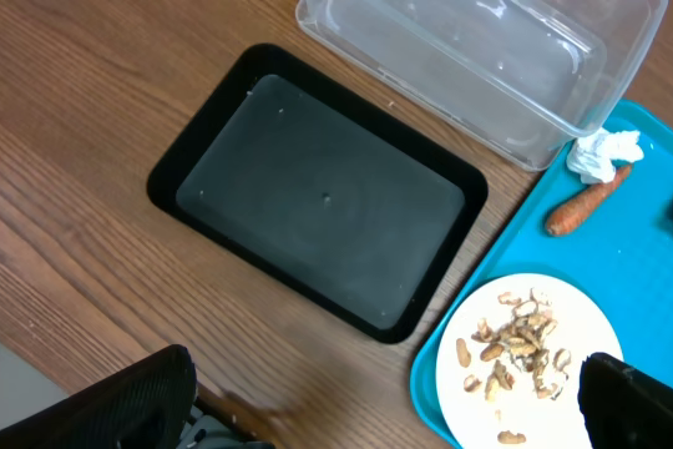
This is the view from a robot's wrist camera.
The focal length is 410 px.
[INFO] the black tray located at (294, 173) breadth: 19.0cm
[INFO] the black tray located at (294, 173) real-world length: 27.6cm
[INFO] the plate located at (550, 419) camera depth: 38.3cm
